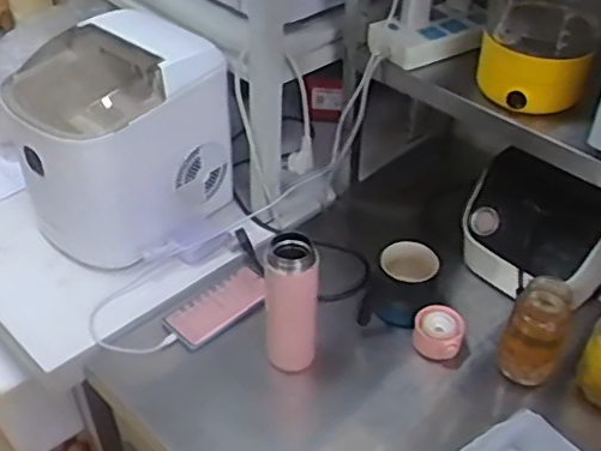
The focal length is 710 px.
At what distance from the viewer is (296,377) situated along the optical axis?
3.146 ft

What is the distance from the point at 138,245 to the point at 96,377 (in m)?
0.20

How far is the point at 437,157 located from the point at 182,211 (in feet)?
1.67

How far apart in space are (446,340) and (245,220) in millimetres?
405

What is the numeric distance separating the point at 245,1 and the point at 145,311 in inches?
18.94

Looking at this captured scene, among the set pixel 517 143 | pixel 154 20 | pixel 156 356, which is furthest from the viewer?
pixel 154 20

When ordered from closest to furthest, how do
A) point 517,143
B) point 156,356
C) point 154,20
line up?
1. point 517,143
2. point 156,356
3. point 154,20

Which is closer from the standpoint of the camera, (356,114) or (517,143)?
(517,143)

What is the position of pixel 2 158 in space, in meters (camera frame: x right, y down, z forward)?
(-0.533, -0.119, 1.287)

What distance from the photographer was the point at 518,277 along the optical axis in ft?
3.23

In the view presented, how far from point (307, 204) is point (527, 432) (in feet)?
1.75

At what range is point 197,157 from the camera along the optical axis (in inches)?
42.56

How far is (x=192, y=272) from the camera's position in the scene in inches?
42.48

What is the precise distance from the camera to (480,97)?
89.4 centimetres

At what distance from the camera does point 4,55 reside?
1.30m

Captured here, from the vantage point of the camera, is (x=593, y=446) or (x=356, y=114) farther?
(x=356, y=114)

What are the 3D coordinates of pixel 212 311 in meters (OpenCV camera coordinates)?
(-0.127, 0.124, 1.037)

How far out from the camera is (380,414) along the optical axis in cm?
88.4

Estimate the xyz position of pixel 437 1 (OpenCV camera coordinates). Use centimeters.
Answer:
(20.3, -33.2, 105.5)

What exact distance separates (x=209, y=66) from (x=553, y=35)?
498 millimetres

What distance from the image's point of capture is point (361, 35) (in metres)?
1.00

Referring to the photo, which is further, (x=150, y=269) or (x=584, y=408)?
(x=150, y=269)

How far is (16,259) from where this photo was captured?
110.1 cm
